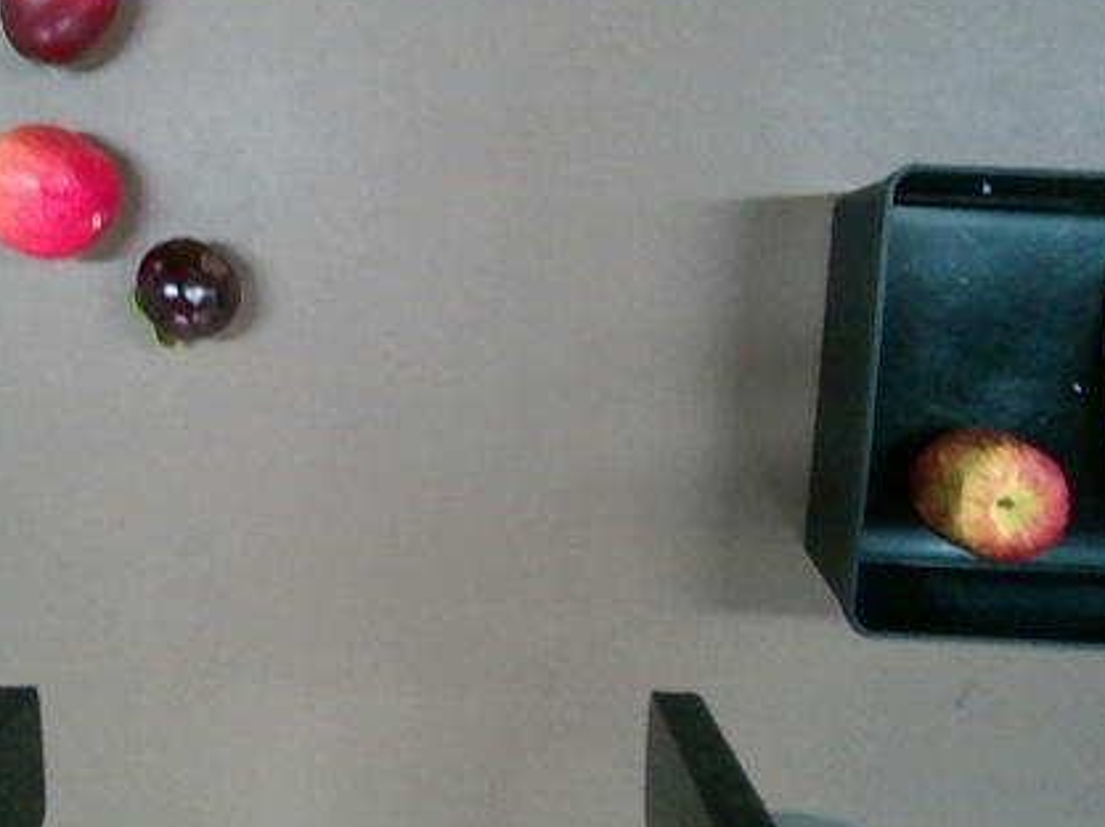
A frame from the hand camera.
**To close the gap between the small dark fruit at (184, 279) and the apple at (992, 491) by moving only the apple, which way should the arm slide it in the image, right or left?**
left

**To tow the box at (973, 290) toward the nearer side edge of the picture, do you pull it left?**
no

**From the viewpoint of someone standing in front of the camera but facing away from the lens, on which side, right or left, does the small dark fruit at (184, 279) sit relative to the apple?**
left

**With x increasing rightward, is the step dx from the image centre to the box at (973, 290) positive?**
yes

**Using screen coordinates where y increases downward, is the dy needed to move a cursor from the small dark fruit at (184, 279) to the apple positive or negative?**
positive

